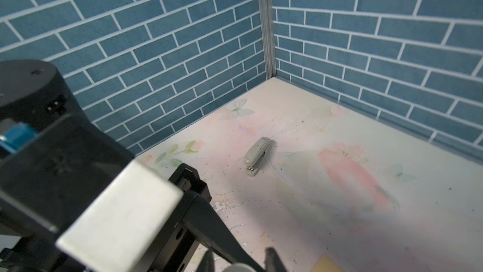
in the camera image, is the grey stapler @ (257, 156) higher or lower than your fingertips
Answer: The grey stapler @ (257, 156) is higher in the camera image.
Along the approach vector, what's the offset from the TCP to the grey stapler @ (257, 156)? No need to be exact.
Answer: Around 34 centimetres to go.
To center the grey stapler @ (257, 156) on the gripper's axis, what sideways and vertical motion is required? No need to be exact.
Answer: Move the gripper 5 centimetres right and 13 centimetres down.
